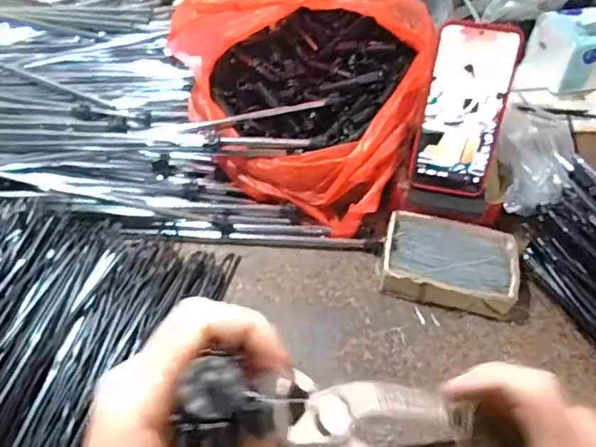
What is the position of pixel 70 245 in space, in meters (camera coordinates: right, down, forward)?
(-0.214, 0.021, 0.489)

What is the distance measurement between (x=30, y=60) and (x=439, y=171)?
534mm

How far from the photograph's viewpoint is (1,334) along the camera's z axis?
0.436 meters

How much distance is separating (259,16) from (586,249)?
1.393 feet

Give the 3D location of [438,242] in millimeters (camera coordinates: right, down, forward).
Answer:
(148, 20, 546)

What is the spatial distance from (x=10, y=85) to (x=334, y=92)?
1.303 ft

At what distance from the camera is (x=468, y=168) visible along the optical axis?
1.752ft

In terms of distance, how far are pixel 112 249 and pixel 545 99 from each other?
60.3 cm

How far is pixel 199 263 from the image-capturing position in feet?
1.741

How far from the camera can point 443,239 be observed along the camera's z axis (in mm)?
548

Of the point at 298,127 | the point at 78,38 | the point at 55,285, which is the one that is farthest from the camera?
the point at 78,38

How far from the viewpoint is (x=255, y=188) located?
0.573 meters

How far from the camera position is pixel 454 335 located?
49.9 centimetres

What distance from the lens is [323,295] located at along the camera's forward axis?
52.6cm

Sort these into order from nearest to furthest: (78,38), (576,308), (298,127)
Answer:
(576,308) → (298,127) → (78,38)

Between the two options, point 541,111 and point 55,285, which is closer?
point 55,285

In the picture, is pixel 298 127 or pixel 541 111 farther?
pixel 541 111

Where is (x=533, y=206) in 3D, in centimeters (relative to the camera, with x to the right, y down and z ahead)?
(25.2, -1.8, 55.5)

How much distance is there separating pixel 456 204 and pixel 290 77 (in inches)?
9.18

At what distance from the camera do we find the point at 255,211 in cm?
58.0

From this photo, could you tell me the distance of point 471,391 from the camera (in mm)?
231

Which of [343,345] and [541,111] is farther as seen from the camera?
[541,111]

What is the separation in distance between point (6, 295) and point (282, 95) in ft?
1.120
